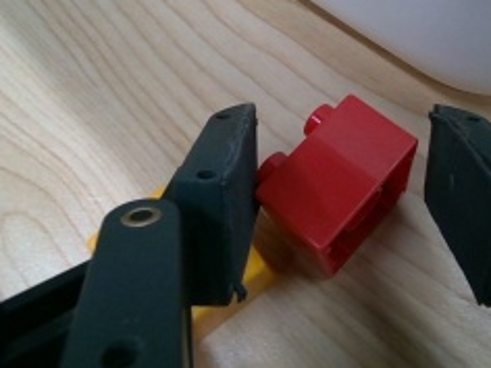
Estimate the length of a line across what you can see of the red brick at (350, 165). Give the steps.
Real span ≈ 3.1 cm
Edge pixels: (286, 232), (393, 121)
Span in pixels = √((393 - 286)² + (232 - 121)²) = 154 px
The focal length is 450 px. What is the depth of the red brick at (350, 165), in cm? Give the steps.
Depth = focal length · real span / span in pixels = 450 · 3.1 / 154 = 9.1 cm
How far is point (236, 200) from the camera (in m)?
0.077
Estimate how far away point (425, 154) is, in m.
0.118
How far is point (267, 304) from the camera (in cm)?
11.4
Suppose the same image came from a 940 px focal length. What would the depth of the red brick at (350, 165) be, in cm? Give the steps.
Depth = focal length · real span / span in pixels = 940 · 3.1 / 154 = 18.9 cm
